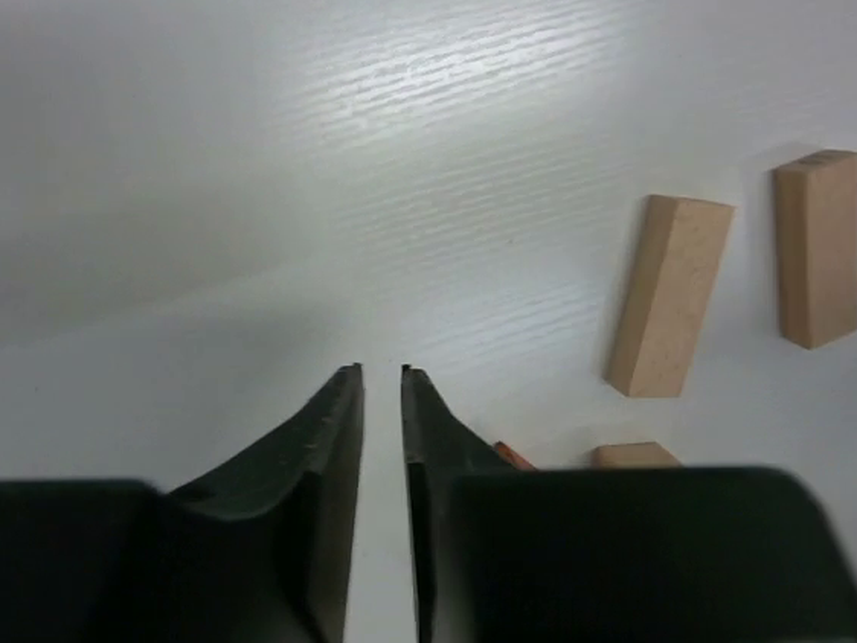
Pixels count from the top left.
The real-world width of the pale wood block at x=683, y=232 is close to 2.9 cm.
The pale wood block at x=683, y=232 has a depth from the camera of 20.6 cm.
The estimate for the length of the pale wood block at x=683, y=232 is 7.4 cm.
